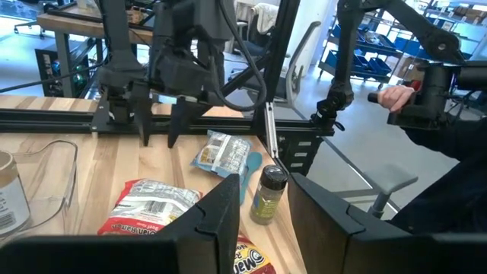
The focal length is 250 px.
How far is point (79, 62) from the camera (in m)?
1.97
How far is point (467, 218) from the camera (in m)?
0.59
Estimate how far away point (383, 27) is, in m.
4.94
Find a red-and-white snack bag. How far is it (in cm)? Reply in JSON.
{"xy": [153, 202], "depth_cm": 38.1}
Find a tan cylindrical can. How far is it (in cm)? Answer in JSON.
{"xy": [14, 205], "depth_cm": 31.5}
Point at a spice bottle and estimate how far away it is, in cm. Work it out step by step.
Pixel: (272, 182)
Edge pixels: (256, 191), (280, 199)
Span in pixels = sqrt((280 - 256)**2 + (199 - 191)**2) = 25 px
Actual span ~ 4.3 cm
Depth = focal length * actual span / span in pixels = 250 * 4.3 / 25 = 43.0 cm
